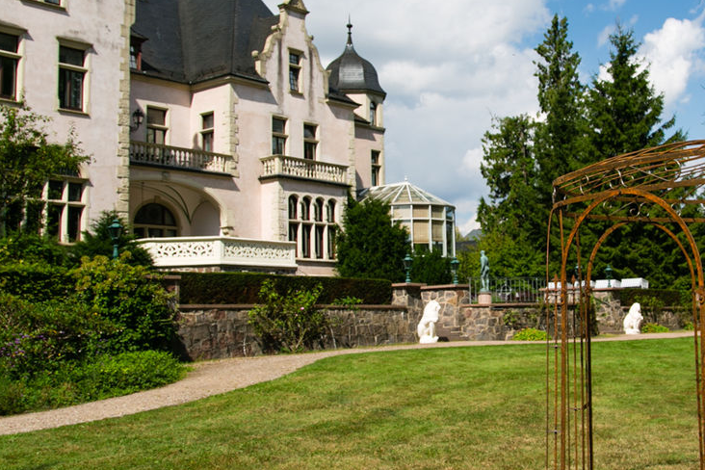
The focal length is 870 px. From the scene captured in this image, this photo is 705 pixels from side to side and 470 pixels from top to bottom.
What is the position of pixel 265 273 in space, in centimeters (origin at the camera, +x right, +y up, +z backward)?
(-256, -112, -2767)

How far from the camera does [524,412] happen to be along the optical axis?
11.7 metres

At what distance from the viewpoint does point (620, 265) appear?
30177 mm

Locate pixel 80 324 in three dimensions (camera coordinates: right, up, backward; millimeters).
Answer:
(-4634, -1505, -16260)

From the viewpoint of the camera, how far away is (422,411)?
39.9 feet

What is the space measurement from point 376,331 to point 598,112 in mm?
13618

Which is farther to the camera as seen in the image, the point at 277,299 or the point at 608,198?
the point at 277,299

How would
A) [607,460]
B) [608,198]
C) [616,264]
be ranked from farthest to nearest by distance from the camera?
1. [616,264]
2. [607,460]
3. [608,198]

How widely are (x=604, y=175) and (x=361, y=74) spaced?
39.2m

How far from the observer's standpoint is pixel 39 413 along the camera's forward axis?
43.6 feet

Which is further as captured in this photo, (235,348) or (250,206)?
(250,206)

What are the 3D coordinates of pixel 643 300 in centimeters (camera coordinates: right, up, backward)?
(911, -209, -2626)

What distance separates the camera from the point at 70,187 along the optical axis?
27788mm

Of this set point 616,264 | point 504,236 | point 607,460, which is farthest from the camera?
point 504,236

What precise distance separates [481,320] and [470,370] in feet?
27.5

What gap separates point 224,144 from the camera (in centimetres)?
3361

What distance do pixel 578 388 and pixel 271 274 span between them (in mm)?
13590

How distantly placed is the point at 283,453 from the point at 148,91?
26.1m

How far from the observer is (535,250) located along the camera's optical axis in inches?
1311

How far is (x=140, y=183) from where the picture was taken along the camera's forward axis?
3228 cm

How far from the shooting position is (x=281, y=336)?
71.7 ft

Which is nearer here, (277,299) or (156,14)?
(277,299)

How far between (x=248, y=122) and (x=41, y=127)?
9.16m
